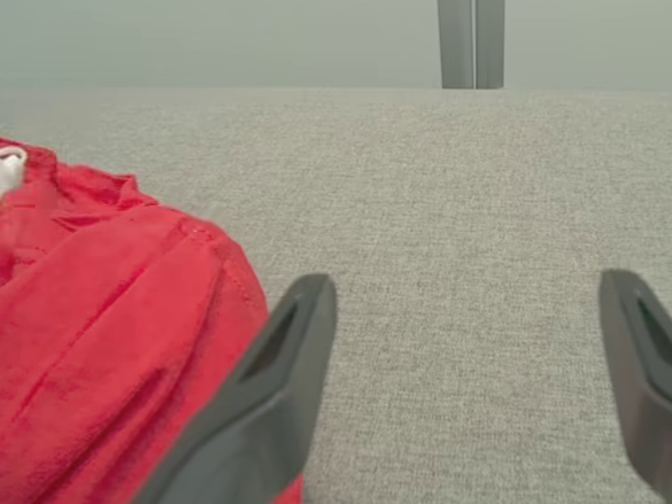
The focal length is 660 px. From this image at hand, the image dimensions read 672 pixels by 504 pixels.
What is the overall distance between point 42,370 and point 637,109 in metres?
0.350

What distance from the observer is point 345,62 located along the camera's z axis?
2.370ft

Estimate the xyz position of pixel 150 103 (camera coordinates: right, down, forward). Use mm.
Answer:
(-120, -98, 456)

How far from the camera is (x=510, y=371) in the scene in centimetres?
22.4

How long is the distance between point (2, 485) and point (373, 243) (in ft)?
0.556

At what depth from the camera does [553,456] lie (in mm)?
197

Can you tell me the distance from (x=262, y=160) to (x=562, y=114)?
0.590 feet

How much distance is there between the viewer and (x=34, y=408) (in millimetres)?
165

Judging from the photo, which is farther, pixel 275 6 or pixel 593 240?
pixel 275 6

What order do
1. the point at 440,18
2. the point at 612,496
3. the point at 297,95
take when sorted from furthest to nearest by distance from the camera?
the point at 440,18, the point at 297,95, the point at 612,496

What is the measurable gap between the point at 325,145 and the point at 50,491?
0.245m

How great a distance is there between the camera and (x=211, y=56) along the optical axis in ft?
2.484

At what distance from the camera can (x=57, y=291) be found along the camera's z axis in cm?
17.8

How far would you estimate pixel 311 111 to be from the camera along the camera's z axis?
1.382ft

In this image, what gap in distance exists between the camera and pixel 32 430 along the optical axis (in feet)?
0.537

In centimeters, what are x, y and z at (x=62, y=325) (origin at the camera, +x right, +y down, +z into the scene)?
(-6.7, 1.8, 17.6)

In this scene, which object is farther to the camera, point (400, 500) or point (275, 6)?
point (275, 6)

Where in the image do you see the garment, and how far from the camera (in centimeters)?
(95,350), 17.2 centimeters
